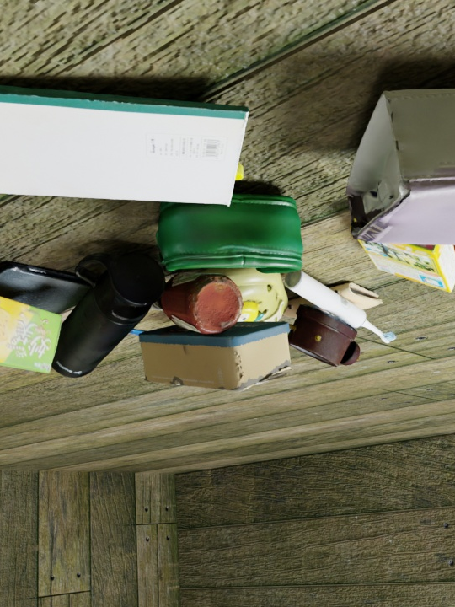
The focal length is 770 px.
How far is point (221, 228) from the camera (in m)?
0.683
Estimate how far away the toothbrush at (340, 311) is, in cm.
97.9
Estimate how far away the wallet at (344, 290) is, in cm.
103.0
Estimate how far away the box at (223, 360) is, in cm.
81.7
